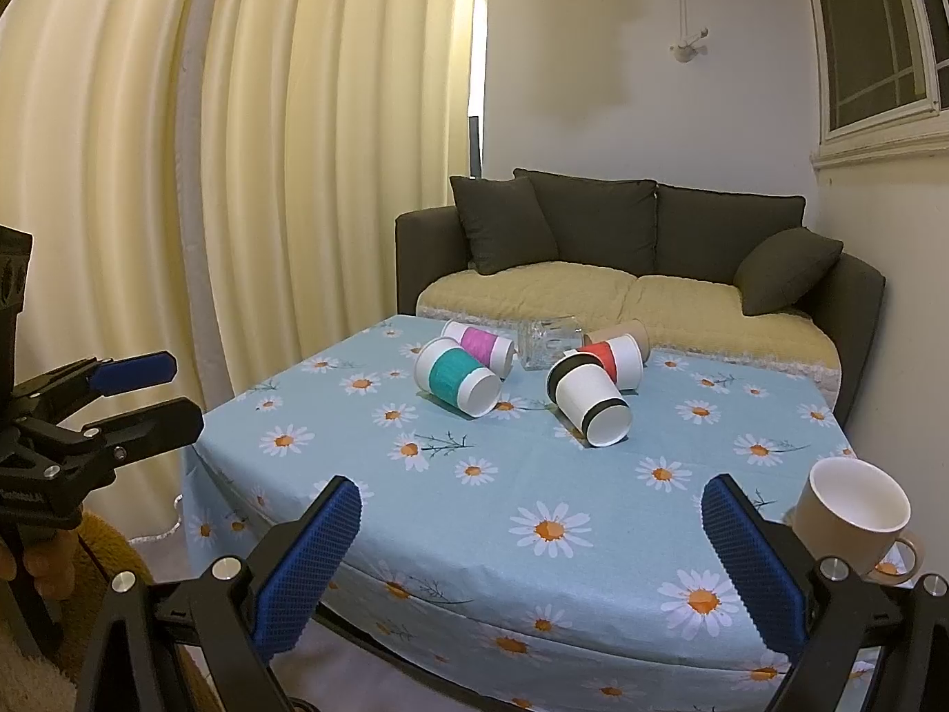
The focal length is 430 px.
**If only the right half of the picture were kept, would the beige mug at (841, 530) be cropped out?
A: no B: yes**
A

**Is the claim 'the beige mug is nearer the camera than the teal-banded paper cup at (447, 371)' false?
A: yes B: no**
B

**Suppose the teal-banded paper cup leans over sideways onto the beige mug. Which side of the teal-banded paper cup should be propped, right or left, camera's view?
A: right B: left**
A

**Moving the teal-banded paper cup and the beige mug only sideways so that one eclipses the other as seen from the camera, which gets eclipsed, the beige mug or the teal-banded paper cup?
A: the teal-banded paper cup B: the beige mug**
A

**Suppose the picture is drawn on a screen starting at its bottom row. Which shows up first, the teal-banded paper cup or the beige mug?
A: the teal-banded paper cup B: the beige mug**
B

